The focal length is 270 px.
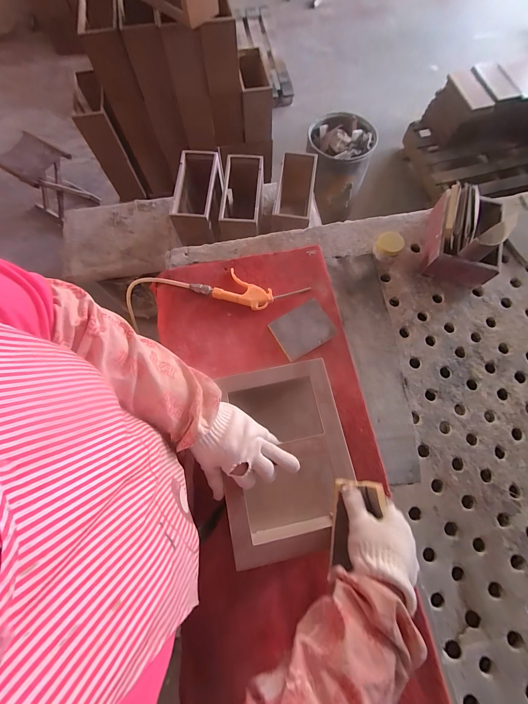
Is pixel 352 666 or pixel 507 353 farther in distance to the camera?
pixel 507 353

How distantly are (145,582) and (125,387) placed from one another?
195 millimetres

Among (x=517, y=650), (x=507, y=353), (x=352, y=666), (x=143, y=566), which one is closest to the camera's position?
(x=143, y=566)

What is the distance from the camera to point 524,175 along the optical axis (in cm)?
151.4

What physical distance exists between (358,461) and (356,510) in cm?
15.8

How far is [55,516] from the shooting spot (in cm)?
16.3

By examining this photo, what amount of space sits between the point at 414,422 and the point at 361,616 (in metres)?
0.371

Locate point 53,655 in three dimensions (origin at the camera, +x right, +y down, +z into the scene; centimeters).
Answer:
(-10.7, 15.4, 13.9)

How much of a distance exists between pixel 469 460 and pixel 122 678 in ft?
2.005

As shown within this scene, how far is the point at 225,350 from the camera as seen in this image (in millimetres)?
597

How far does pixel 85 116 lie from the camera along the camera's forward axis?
106.0 cm

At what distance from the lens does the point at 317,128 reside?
4.345 ft

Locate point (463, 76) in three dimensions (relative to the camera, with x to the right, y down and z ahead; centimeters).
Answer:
(103.2, -142.7, 141.9)

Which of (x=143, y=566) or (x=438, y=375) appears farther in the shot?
(x=438, y=375)

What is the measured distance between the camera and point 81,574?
0.552 ft

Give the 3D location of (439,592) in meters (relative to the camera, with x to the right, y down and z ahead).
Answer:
(0.312, 0.427, 0.487)

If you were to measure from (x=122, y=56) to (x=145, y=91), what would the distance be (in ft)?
0.375

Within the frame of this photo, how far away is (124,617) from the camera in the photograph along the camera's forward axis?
17.3cm

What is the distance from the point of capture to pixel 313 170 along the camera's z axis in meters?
0.942

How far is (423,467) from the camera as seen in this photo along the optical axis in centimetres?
53.2

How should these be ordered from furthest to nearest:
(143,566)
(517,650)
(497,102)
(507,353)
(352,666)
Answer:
(497,102) → (507,353) → (517,650) → (352,666) → (143,566)

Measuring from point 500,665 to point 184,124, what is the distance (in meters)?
1.828
